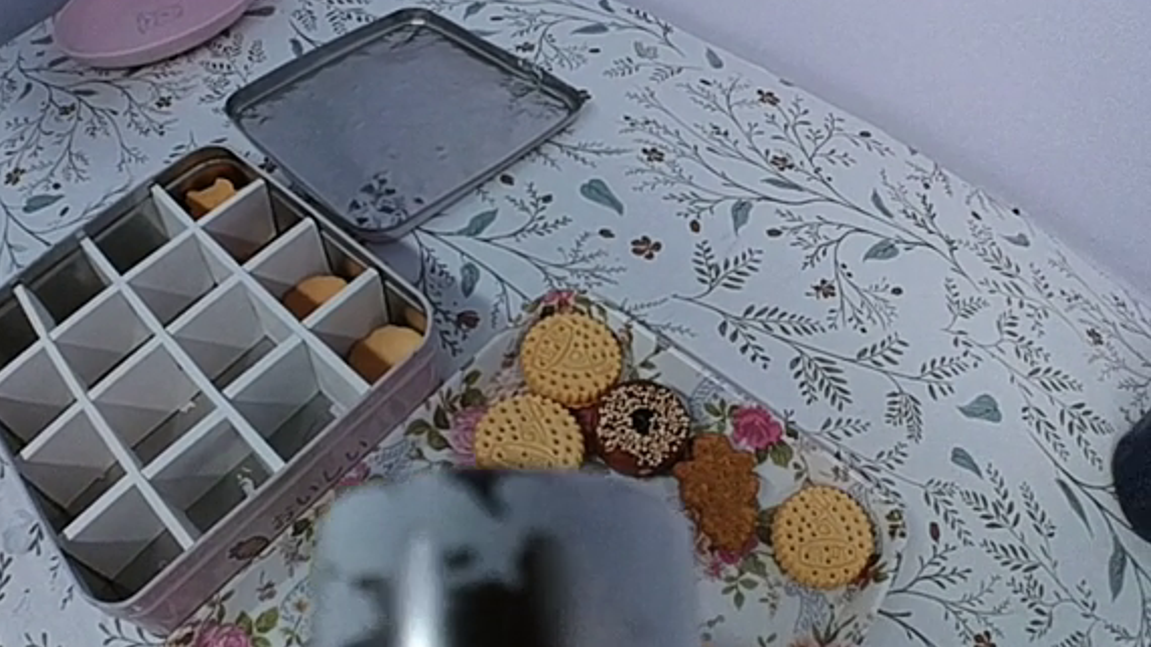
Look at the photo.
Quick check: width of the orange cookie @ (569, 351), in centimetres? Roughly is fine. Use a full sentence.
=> Side to side, the width of the orange cookie @ (569, 351) is about 5 cm.
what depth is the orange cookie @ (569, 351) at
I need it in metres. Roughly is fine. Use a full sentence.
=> The orange cookie @ (569, 351) sits 0.32 m from the camera.
